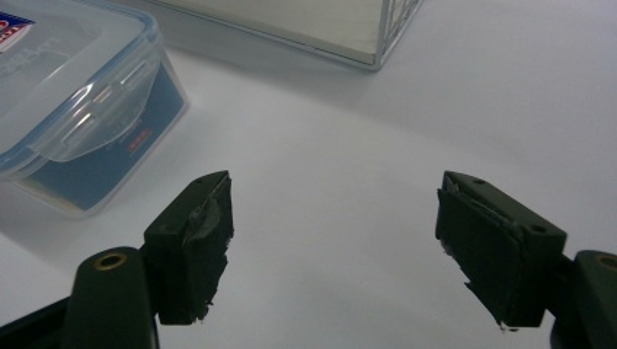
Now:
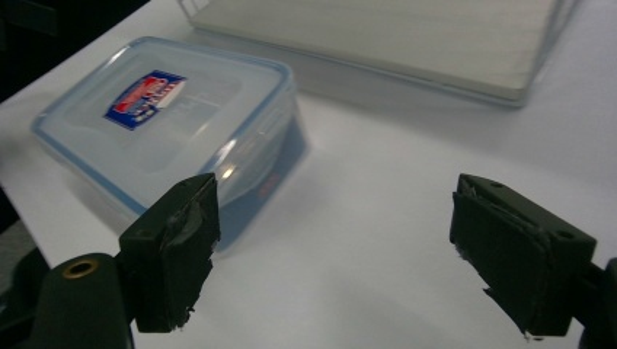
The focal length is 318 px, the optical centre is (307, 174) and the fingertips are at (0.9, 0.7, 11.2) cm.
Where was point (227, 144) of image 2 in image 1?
[80, 92]
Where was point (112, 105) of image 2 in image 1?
out of view
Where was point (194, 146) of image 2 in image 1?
[40, 93]
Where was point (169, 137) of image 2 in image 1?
[10, 83]
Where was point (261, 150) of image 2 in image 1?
[122, 100]
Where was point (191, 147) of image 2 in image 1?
[37, 94]
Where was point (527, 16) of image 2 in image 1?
out of view
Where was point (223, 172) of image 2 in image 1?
[77, 120]
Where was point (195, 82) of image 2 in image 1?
[44, 26]
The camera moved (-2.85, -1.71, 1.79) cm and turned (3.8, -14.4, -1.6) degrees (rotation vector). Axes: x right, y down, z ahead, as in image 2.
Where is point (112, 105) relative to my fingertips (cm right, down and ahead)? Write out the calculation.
Match in image 1: out of view, so can't triangulate
Depth by eye ≈ 21.9 cm
Right of the camera ≈ -13.6 cm
Down from the camera ≈ -4.8 cm
Offset = (right, down, depth) - fingertips = (-13.6, -4.8, 21.9) - (0.9, 0.7, 11.2) = (-14.5, -5.5, 10.7) cm
Would the fingertips close on that exact spot? no
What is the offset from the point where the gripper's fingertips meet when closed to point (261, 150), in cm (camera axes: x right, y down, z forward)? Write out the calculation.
Match in image 1: (122, 100)
Lens distortion: small
With the camera's turn undone = (122, 100) rotated by (-3.8, 14.4, 1.6) degrees = (220, 125)
Shift in x = 220 - 261 = -41 px
Pixels from centre = 220 - 307 = -87 px
Depth = (focal length * move right - pixels from centre * move ahead) / shift = (318 * (-2.85) - (-87) * 1.79) / (-41) = (-906.3 - (-155.73)) / (-41) = -750.57 / (-41) = 18.3 cm
Right of the camera = (x - centre x) * depth / focal length = (261 - 307) * 18.3 / 318 = -2.6 cm
Down from the camera = (y - centre y) * depth / focal length = (150 - 174) * 18.3 / 318 = -1.4 cm
Offset = (right, down, depth) - fingertips = (-2.6, -1.4, 18.3) - (0.9, 0.7, 11.2) = (-3.5, -2.1, 7.1) cm
Would the fingertips close on that exact spot? no
